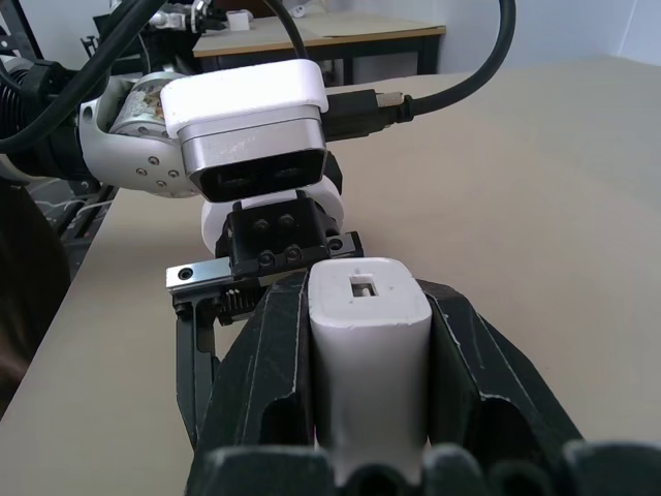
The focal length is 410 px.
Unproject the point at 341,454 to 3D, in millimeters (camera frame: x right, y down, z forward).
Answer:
(3, 39, 76)

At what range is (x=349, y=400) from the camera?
2.85 inches

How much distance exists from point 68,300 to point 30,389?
0.221ft

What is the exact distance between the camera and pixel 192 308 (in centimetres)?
15.3

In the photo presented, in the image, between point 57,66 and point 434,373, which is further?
point 57,66

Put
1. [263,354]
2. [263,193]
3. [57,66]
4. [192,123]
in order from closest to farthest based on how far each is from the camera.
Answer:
[263,354], [192,123], [263,193], [57,66]

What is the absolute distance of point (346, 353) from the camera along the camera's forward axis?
70 millimetres

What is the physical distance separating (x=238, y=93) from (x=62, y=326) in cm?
18.9

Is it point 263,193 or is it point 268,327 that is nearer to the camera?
point 268,327

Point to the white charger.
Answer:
(368, 341)

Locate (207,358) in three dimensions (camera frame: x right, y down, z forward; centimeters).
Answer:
(-4.0, 3.8, 13.8)

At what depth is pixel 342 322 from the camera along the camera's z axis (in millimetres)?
69

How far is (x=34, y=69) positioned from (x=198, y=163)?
0.521 ft

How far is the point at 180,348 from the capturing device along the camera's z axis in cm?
14.1

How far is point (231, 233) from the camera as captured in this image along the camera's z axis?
15.8 centimetres

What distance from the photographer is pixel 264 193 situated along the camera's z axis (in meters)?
0.148

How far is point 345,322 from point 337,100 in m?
0.089

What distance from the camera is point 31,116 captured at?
0.200m
